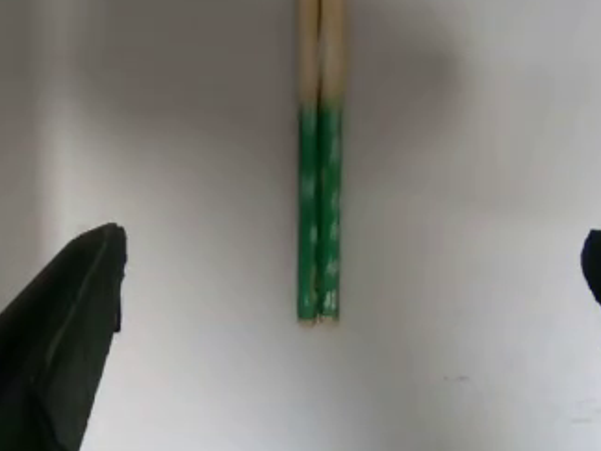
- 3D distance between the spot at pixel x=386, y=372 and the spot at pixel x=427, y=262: 0.04 m
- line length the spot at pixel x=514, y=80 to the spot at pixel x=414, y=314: 0.09 m
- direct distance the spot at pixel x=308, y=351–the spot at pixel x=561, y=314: 0.10 m
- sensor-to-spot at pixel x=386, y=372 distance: 0.23 m
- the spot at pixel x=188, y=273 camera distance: 0.22 m
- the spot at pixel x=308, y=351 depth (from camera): 0.23 m
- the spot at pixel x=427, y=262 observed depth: 0.22 m
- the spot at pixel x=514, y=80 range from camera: 0.21 m
